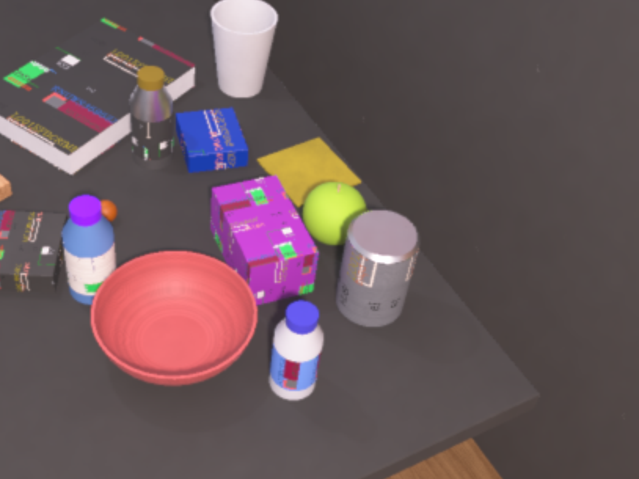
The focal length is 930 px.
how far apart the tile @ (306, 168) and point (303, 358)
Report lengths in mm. 346 millimeters
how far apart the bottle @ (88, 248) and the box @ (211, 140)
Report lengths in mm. 271 millimeters
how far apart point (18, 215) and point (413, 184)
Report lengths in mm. 881 millimeters
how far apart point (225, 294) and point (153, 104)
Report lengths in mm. 247 millimeters
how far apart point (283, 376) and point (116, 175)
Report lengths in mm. 366 millimeters
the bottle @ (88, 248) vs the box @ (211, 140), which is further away the box
